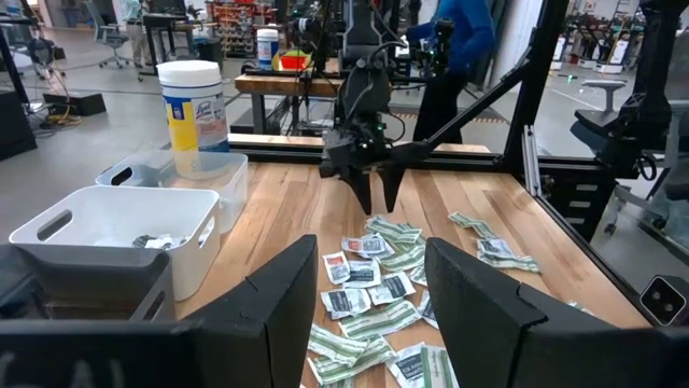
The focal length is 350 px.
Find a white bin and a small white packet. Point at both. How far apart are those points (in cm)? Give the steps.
White bin: pixel (103, 215), depth: about 48.7 cm
Small white packet: pixel (364, 269), depth: about 46.3 cm
Gap in the image plane: about 37.3 cm
Depth gap = 48.7 - 46.3 = 2.4 cm
Distance = sqrt(gap in the image plane^2 + depth gap^2) = sqrt(37.3^2 + 2.4^2) = 37.4 cm
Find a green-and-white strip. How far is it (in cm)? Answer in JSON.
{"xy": [379, 322], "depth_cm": 38.7}
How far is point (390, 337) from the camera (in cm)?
37.0
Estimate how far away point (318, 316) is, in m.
0.393
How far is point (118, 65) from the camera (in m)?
5.479
